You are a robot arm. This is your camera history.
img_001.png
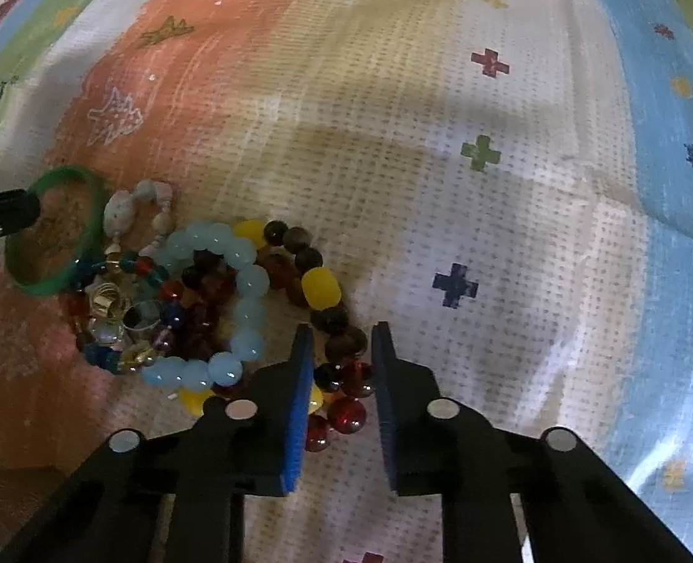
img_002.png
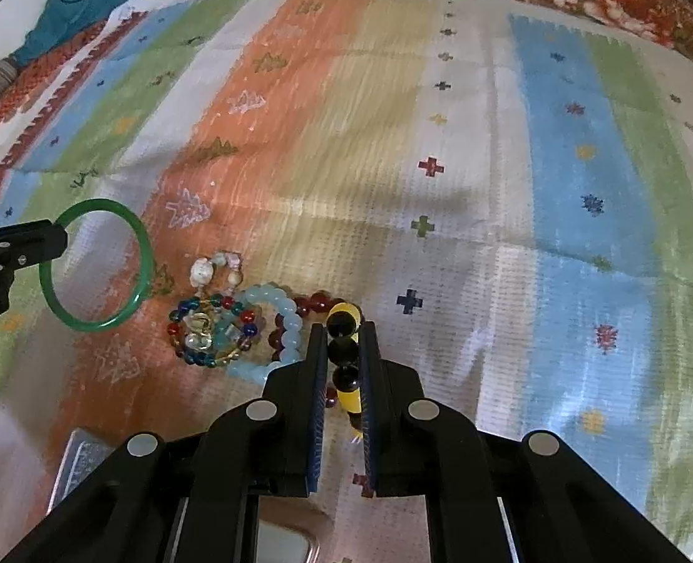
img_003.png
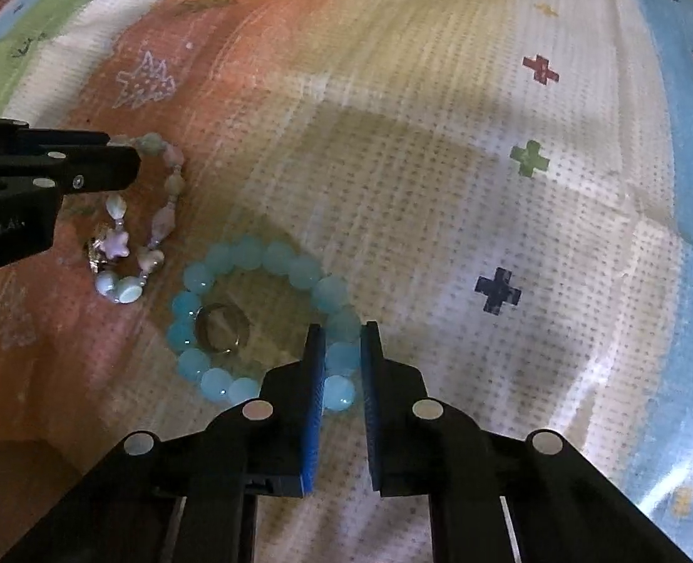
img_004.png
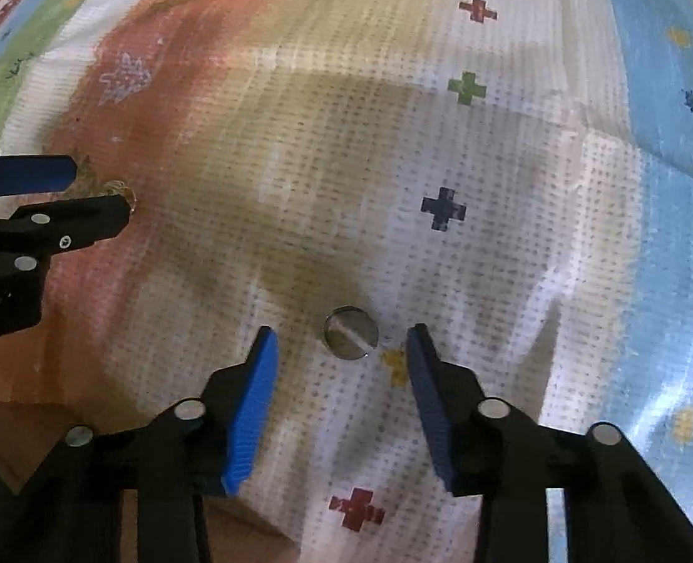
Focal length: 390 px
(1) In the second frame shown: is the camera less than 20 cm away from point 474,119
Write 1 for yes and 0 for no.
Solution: 0
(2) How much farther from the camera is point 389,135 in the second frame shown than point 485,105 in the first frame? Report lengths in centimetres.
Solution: 15.6 cm
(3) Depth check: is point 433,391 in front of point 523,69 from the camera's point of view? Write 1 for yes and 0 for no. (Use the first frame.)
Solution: 1
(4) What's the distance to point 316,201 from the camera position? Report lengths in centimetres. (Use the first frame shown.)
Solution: 14.8 cm
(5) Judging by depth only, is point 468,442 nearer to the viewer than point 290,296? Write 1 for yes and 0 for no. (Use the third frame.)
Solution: 1
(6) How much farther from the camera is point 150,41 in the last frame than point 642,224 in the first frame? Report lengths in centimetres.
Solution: 4.0 cm
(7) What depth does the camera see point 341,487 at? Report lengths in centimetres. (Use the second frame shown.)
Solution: 20.2 cm
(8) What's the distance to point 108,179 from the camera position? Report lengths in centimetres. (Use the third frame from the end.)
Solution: 31.6 cm
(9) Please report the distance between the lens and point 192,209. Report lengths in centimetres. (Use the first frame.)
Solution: 15.4 cm
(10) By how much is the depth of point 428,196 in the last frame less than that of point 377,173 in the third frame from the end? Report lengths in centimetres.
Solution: 15.2 cm
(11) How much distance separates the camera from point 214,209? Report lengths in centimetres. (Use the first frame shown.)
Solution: 15.2 cm
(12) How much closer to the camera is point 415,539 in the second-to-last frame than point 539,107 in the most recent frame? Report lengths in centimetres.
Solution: 2.9 cm
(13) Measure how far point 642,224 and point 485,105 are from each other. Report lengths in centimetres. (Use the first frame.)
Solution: 9.3 cm
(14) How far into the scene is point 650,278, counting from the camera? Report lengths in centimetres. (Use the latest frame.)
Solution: 12.2 cm
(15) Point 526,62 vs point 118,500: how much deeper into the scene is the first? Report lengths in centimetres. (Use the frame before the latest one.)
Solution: 9.8 cm
